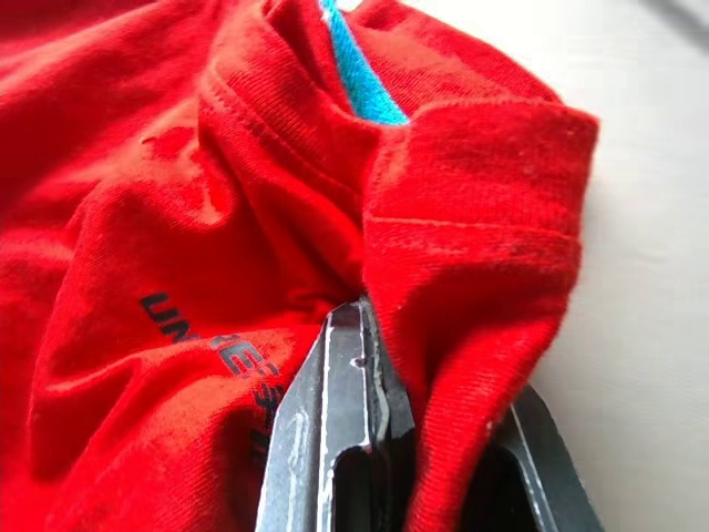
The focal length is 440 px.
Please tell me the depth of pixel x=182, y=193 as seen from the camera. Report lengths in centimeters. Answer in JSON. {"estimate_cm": 9.9}
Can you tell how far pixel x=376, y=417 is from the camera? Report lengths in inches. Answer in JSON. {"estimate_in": 2.4}
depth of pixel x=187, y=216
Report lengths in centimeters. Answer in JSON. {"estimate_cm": 9.7}
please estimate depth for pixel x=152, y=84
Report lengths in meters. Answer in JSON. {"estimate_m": 0.132}
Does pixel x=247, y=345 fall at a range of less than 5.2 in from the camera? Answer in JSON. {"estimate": true}
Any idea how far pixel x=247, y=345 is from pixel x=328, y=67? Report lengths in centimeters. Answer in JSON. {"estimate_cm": 6.1}
